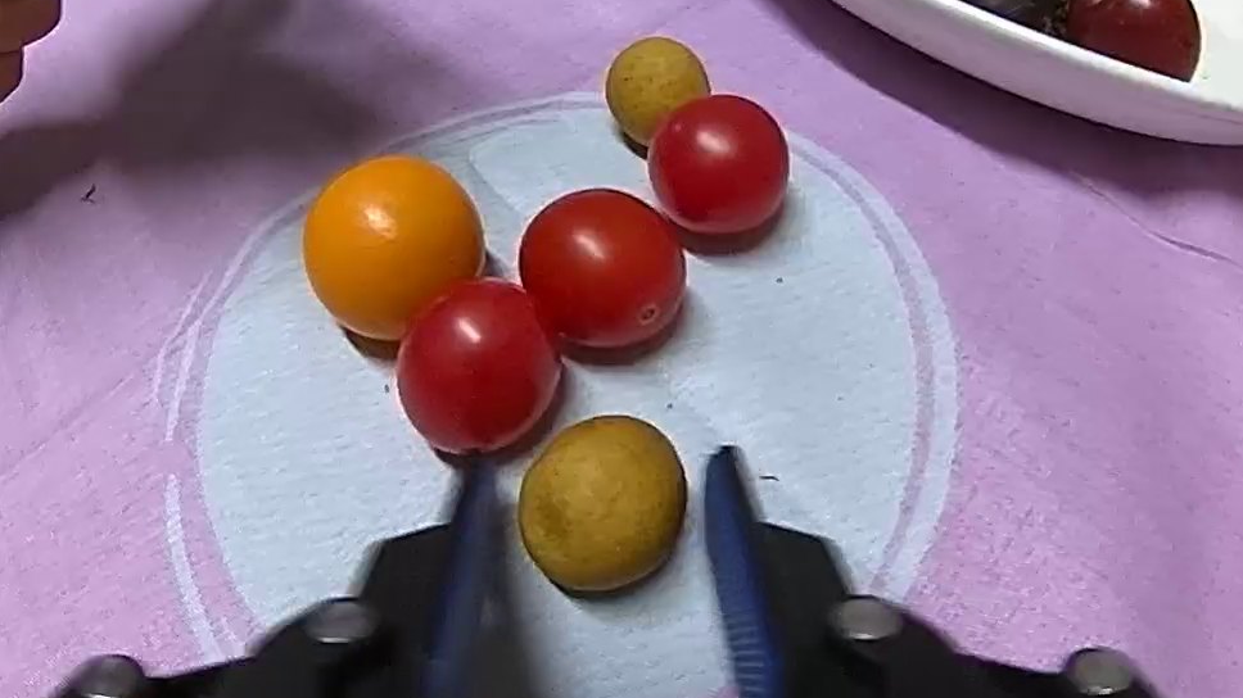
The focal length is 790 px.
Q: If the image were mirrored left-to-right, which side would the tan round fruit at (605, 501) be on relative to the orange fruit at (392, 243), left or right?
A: Left
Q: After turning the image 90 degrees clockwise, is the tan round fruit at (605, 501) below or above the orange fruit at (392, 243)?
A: Below
